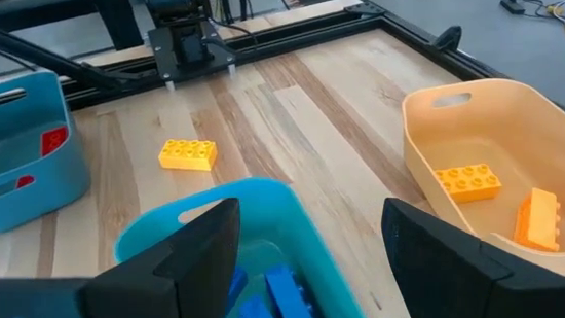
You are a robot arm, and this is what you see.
Q: For a two-finger grasp, how wide is the yellow brick at pixel (186, 154)? (in mm)
A: approximately 36mm
Q: What would a ruler say the yellow brick at pixel (186, 154) is, lengthwise? (in mm)
A: approximately 68mm
Q: i need the depth for the yellow brick at pixel (186, 154)
(in mm)
A: approximately 401mm
Q: Which of these is closer to the viewer: the blue block at pixel (295, 312) or the teal bin at pixel (279, 237)?
A: the blue block
Q: what is distance between the teal bin at pixel (279, 237) and the yellow brick at pixel (186, 154)
(in mm)
A: approximately 162mm
